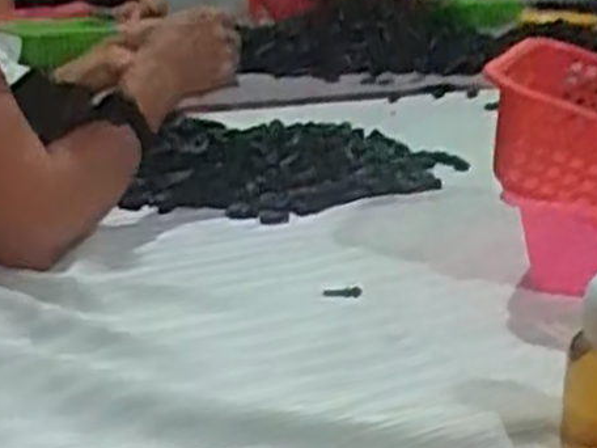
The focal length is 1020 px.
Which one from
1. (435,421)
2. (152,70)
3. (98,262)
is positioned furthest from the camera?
(152,70)

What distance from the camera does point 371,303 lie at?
28.74 inches

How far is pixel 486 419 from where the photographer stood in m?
0.54

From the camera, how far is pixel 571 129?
66.4 centimetres

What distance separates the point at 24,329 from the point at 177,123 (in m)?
0.42

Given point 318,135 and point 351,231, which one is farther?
point 318,135

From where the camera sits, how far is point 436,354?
643 millimetres

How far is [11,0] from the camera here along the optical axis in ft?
7.94

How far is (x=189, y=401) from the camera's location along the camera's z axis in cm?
57.2

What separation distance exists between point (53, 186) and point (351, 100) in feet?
2.44

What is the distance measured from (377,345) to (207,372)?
0.365ft

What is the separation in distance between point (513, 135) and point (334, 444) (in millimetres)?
276

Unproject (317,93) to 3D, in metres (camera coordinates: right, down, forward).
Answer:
(0.030, -0.195, 1.550)

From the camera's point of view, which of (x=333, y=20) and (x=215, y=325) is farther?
(x=333, y=20)

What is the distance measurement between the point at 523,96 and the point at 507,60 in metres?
0.10

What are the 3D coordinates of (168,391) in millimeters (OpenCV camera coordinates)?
(-74, 95, 579)

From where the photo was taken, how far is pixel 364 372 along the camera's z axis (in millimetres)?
618

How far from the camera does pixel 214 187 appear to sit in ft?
3.21

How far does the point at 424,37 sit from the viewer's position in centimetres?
192.0

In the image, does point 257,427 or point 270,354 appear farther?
point 270,354

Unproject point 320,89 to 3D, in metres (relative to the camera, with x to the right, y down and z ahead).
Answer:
(0.034, -0.205, 1.582)

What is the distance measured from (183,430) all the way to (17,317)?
21.8 centimetres

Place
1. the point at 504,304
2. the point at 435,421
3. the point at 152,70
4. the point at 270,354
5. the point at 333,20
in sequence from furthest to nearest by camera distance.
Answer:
the point at 333,20
the point at 152,70
the point at 504,304
the point at 270,354
the point at 435,421
